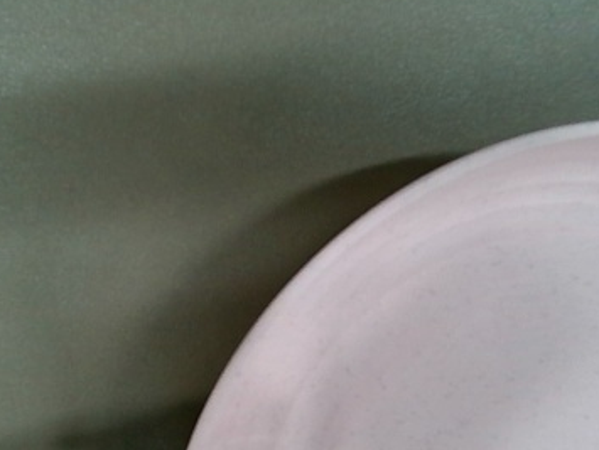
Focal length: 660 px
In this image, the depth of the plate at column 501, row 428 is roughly 7 inches.
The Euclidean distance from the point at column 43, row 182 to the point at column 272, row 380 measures 3 inches.
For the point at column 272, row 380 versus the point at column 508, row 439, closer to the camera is the point at column 272, row 380.
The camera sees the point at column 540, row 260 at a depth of 7 inches.
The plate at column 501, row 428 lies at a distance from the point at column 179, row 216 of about 4 inches.
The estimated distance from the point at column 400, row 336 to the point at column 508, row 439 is 2 inches.
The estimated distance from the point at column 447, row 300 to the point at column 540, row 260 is 1 inch.
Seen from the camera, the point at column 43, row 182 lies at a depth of 6 inches.
